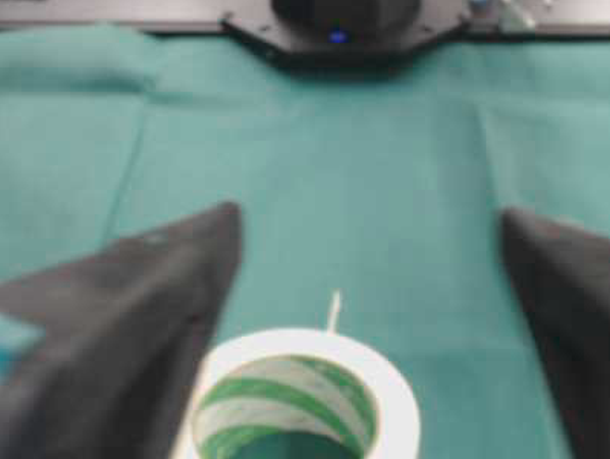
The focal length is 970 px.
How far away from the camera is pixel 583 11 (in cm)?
85.7

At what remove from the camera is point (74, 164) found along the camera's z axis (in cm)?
65.0

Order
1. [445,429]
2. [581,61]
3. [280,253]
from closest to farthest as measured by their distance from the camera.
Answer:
[445,429], [280,253], [581,61]

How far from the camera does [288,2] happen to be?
77.8 centimetres

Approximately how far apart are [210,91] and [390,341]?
29.8cm

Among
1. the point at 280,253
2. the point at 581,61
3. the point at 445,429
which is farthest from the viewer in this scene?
the point at 581,61

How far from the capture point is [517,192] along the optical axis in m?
0.619

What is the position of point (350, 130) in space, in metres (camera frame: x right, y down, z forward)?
(0.032, -0.069, 0.683)

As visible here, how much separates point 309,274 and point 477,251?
101 millimetres

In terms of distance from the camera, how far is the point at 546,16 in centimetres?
84.9

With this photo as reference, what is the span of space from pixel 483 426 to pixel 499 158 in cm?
24.9

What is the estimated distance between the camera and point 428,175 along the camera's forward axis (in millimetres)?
638

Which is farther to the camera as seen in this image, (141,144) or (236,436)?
(141,144)

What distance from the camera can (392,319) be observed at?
0.520 m

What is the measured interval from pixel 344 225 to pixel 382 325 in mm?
94

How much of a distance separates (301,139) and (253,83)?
0.088 meters

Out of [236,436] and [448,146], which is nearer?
[236,436]

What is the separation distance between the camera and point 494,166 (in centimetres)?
64.4

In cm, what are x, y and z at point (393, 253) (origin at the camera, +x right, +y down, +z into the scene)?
(5.2, 1.4, 56.8)

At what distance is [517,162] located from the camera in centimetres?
64.8

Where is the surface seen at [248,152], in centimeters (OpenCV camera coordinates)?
(-3.8, -5.2, 66.2)

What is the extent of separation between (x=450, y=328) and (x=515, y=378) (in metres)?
0.049
